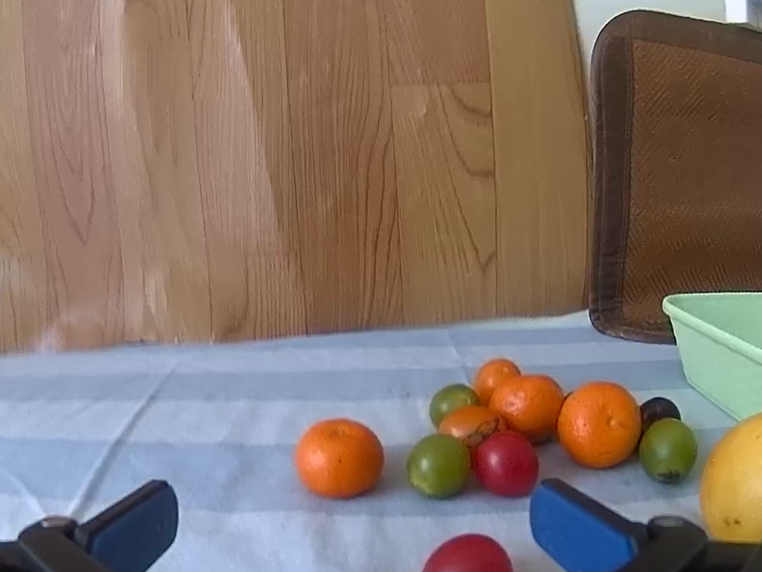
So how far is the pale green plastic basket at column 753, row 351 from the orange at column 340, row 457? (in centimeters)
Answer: Around 21.3 cm, point to point.
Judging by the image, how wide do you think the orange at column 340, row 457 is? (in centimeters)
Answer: It measures about 3.9 cm.
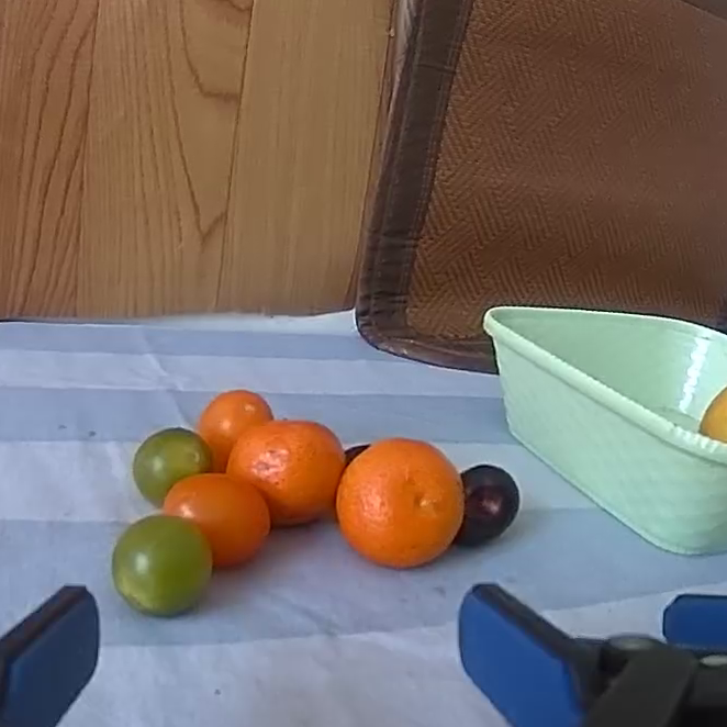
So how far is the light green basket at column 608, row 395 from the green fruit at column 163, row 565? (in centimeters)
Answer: Around 17.6 cm, point to point.
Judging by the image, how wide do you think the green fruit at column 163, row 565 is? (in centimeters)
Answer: It measures about 2.7 cm.
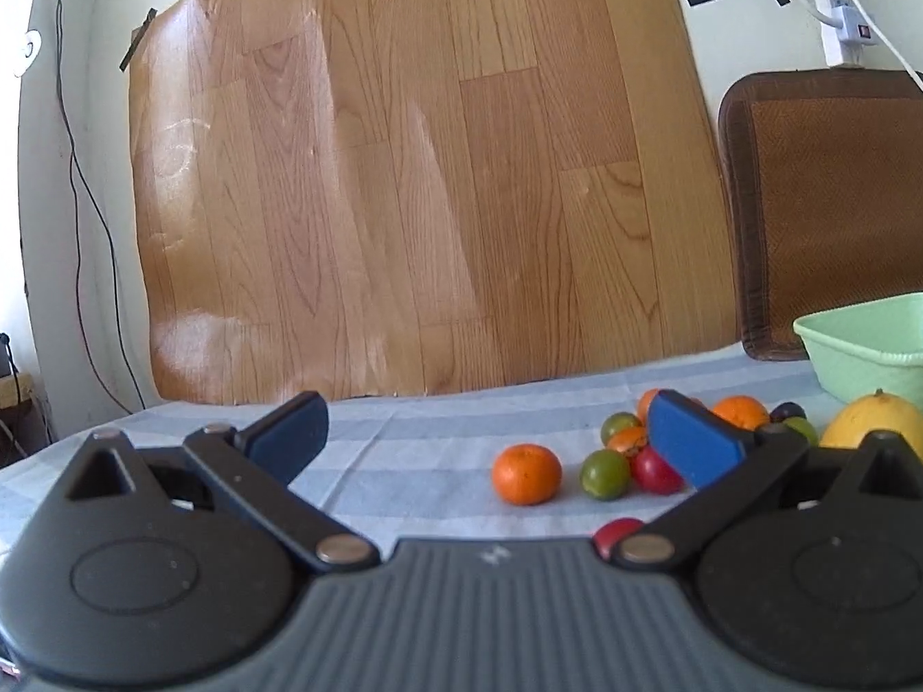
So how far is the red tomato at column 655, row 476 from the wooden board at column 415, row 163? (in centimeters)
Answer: Around 42.3 cm, point to point.
